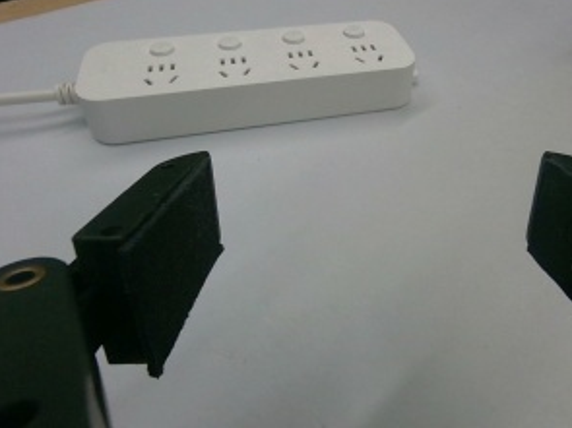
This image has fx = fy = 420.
Operator: Work out how long the power strip is. Answer in centimetres. No need to be exact. Tell me briefly.
Robot: Looks like 20 centimeters.
Operator: I want to know how far the power strip is from the camera. Answer in centimetres. No need to be exact. Tell me briefly.
Robot: Maybe 24 centimeters.
